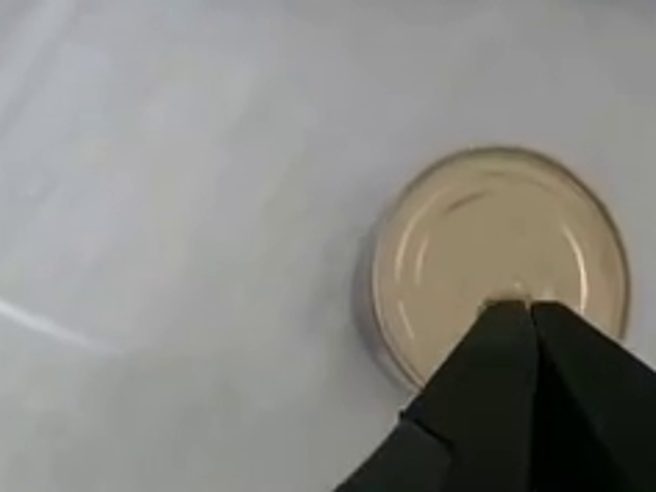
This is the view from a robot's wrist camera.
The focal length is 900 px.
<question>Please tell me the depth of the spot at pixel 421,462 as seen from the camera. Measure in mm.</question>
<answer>66 mm</answer>
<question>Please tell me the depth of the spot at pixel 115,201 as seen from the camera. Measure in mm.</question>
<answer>305 mm</answer>
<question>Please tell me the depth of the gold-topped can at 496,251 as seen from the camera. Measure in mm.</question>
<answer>282 mm</answer>
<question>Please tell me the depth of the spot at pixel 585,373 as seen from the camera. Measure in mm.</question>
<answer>81 mm</answer>
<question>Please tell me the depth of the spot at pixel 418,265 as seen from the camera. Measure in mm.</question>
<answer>276 mm</answer>
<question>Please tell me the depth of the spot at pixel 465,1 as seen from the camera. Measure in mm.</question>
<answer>341 mm</answer>
